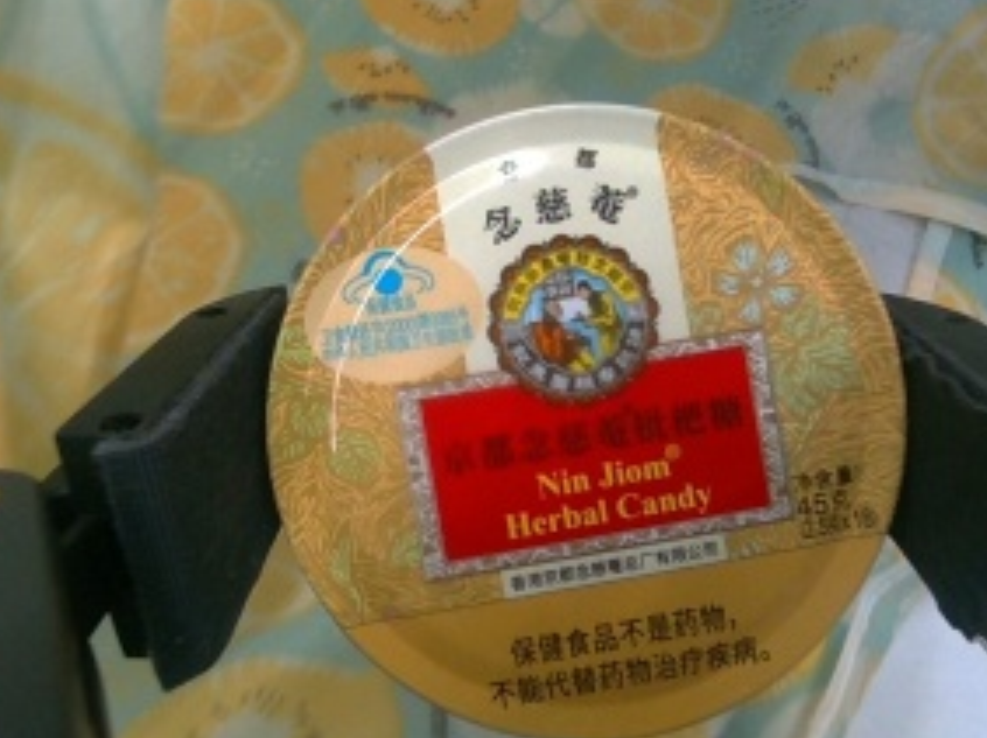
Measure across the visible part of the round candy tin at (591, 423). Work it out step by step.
Real span ≈ 6.5 cm
Opposite edges: (271, 423), (901, 423)
Span in the image = 901 − 271 = 630 px
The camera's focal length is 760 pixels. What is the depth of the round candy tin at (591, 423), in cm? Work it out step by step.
Depth = focal length × real span / span in the image = 760 × 6.5 / 630 = 7.8 cm
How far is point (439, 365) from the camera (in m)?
0.077
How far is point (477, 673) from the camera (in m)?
0.077
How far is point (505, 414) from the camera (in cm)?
7.7
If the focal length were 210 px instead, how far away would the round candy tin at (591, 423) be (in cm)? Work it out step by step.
Depth = focal length × real span / span in the image = 210 × 6.5 / 630 = 2.2 cm
